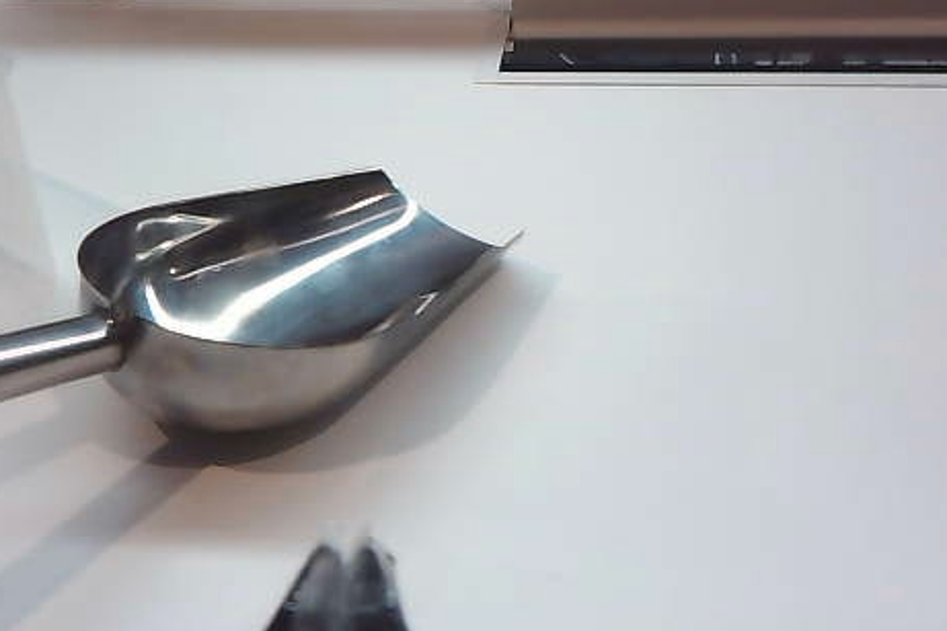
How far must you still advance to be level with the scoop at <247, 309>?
217 mm
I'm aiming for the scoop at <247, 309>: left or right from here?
left
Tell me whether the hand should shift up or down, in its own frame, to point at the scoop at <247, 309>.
down
